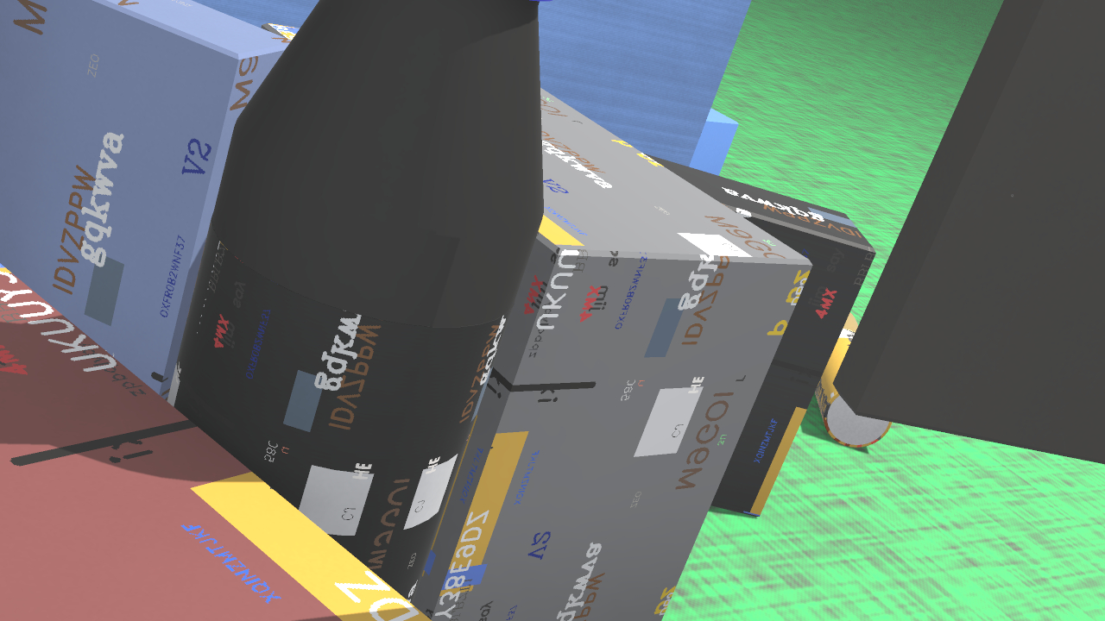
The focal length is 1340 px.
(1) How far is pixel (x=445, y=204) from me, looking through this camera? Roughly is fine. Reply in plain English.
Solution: The distance between the lens and pixel (x=445, y=204) is 175 millimetres.
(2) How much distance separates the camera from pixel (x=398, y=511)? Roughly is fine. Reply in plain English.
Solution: Pixel (x=398, y=511) is at a depth of 196 millimetres.
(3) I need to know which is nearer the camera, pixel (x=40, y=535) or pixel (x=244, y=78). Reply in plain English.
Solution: Between pixel (x=244, y=78) and pixel (x=40, y=535), the nearer to the camera turns out to be pixel (x=40, y=535).
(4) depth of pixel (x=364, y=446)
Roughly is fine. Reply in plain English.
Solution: The estimated depth of pixel (x=364, y=446) from the camera is 187 millimetres.
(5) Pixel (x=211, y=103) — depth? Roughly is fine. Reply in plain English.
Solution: By my estimate, pixel (x=211, y=103) is 255 millimetres from the camera.
